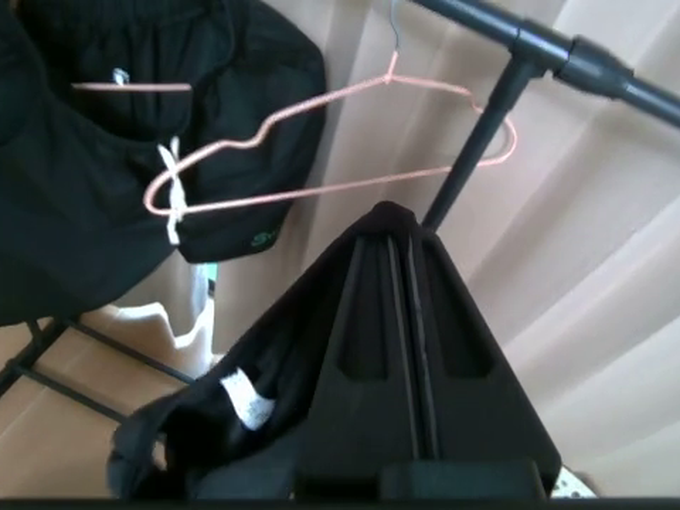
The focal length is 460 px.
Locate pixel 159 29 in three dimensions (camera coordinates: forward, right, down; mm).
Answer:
(521, -199, -251)

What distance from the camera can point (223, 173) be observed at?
0.653 metres

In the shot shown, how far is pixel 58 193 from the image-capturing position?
562 millimetres

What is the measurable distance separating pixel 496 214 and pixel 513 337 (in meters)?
0.253

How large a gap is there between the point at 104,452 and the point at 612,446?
1.197 meters

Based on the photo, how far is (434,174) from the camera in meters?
0.707

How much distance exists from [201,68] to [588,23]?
44.6 centimetres

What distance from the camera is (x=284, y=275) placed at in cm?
104.2

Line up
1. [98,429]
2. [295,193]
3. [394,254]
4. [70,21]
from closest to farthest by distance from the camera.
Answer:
[394,254] → [70,21] → [295,193] → [98,429]

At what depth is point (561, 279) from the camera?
722 millimetres

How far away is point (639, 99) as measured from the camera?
334 mm

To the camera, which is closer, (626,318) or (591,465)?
(626,318)

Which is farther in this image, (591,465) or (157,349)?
(157,349)

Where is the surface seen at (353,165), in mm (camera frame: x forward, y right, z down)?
(741, 24, -144)

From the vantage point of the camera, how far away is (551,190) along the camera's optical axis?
686 mm

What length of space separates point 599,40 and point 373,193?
15.70 inches

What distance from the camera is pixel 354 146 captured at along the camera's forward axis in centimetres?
71.1

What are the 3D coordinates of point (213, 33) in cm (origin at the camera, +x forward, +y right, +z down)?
(54.7, -14.7, -26.0)

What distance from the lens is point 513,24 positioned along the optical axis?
0.340 meters

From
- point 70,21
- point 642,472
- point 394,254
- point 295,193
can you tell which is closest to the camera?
point 394,254

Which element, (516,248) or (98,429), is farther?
(98,429)

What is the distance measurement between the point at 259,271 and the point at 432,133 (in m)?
0.554

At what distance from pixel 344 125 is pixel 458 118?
16.4cm
